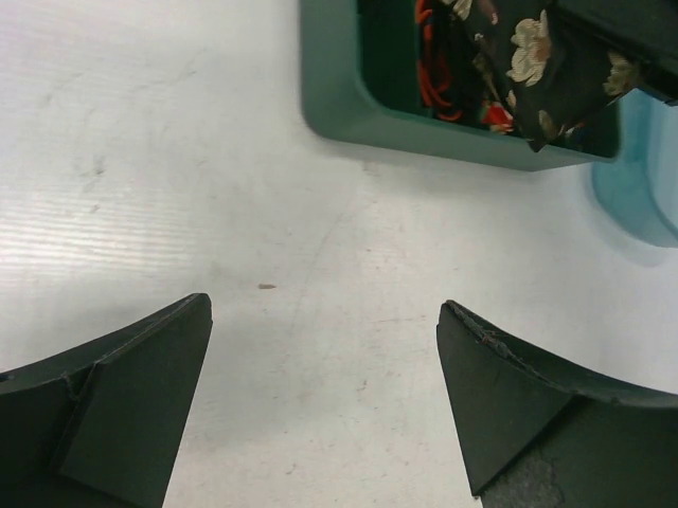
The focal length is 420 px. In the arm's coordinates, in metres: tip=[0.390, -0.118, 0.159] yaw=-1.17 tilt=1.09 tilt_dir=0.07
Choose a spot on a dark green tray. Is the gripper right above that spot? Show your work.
Dark green tray: pixel (361, 100)
Spot straight below the gripper: (214, 305)
Error right in the image ~ 0.057 m
Error up in the image ~ 0.120 m
Image right, in the arm's axes = (cos(yaw), sin(yaw)) = (cos(-1.17), sin(-1.17)) = (0.390, -0.921)
Image up, in the arm's axes = (-sin(yaw), cos(yaw)) = (0.921, 0.390)
Move = error right * image right + error up * image up = 0.057 * (0.390, -0.921) + 0.120 * (0.921, 0.390) = (0.133, -0.006) m
New position = tip + move = (0.390, -0.118) + (0.133, -0.006) = (0.523, -0.124) m
Distance to move = sqrt(0.133**2 + (-0.006)**2) = 0.133 m
Lined up (within 0.02 m)? 0.133 >= 0.02, so no
